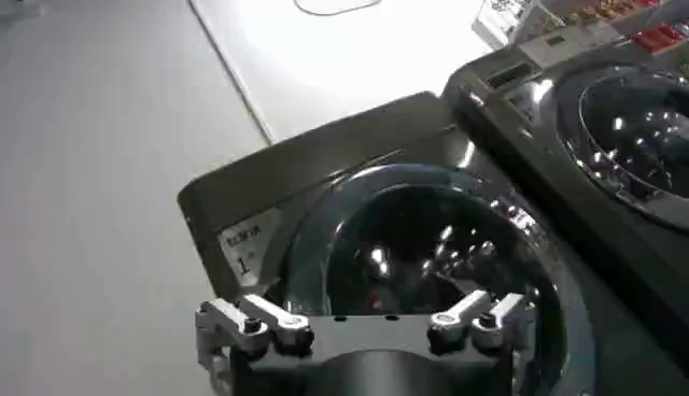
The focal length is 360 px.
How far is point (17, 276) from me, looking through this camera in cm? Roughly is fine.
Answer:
Close to 131 cm.
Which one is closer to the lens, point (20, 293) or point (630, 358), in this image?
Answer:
Point (630, 358) is closest.
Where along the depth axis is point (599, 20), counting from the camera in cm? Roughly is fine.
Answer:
I'd estimate 114 cm.
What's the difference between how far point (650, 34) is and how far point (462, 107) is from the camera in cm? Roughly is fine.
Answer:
The gap is 123 cm.
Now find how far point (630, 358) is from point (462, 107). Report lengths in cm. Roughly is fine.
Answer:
Roughly 65 cm.
